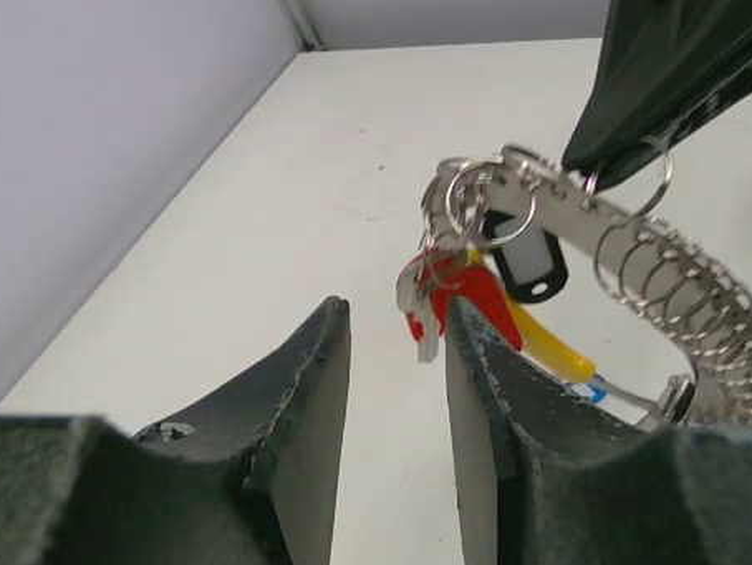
I need to center on the black tag at (534, 252). Shift left or right? Reply in plain English.
I'm going with right.
Tool tip moves 5 cm along its heading. Still short of the black tag at (534, 252) afterwards? Yes or no?
no
